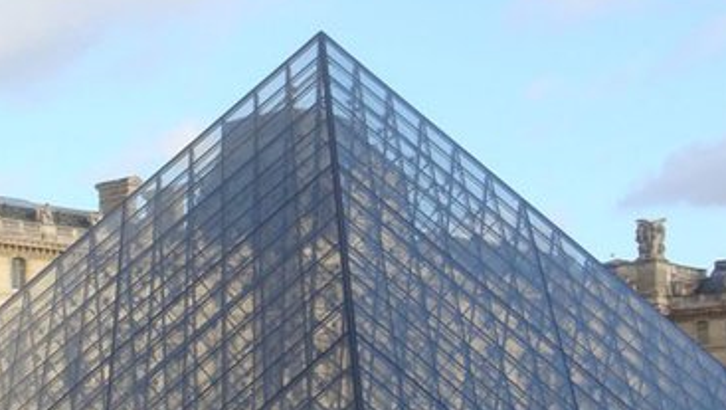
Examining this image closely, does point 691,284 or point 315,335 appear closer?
point 315,335

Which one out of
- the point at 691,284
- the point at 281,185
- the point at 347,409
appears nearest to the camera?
the point at 347,409

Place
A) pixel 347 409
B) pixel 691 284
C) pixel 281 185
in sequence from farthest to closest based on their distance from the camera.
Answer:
pixel 691 284, pixel 281 185, pixel 347 409

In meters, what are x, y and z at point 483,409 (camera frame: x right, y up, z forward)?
(1.52, -2.58, 24.38)

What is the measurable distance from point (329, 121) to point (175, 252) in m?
2.93

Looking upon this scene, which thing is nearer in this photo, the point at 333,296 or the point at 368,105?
the point at 333,296

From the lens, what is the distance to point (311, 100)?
94.6 ft

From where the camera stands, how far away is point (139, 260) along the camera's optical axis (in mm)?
28345

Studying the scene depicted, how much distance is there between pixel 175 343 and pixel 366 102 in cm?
556

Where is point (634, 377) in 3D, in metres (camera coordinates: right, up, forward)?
(3.87, -2.47, 27.88)

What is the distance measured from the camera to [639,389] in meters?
27.6

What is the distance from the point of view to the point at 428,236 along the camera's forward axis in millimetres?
27191

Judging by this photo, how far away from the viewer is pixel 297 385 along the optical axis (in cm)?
2372

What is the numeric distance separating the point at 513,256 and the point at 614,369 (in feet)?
7.55

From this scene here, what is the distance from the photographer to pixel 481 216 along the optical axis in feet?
94.5

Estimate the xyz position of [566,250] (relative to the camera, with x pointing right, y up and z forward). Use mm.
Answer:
(3114, -700, 29761)

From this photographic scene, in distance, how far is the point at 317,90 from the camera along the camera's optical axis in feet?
94.8

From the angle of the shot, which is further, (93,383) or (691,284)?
(691,284)

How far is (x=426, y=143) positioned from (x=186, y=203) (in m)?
3.81

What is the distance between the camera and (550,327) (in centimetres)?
2750

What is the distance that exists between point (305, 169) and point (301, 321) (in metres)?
3.30

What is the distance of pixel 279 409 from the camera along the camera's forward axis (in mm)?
23539

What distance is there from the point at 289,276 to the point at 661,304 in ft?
172
